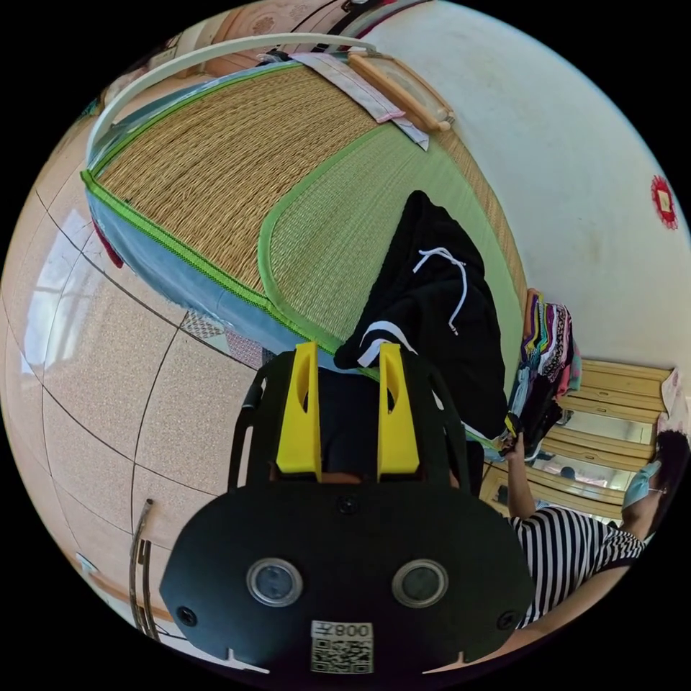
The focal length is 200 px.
dist the spot at pixel (470, 235) to the spot at pixel (497, 233) (m)?
0.378 m

Is it the spot at pixel (470, 235) or the spot at pixel (422, 494) that's closer to the camera?
the spot at pixel (422, 494)

The spot at pixel (422, 494) from the spot at pixel (447, 181), distance (m)?
0.796 m

How far from the spot at pixel (255, 358) is the spot at pixel (326, 225) (m)?
0.675 m

Am I right that the spot at pixel (255, 358) is closer to the camera than the spot at pixel (326, 225), or not? Answer yes or no.
no

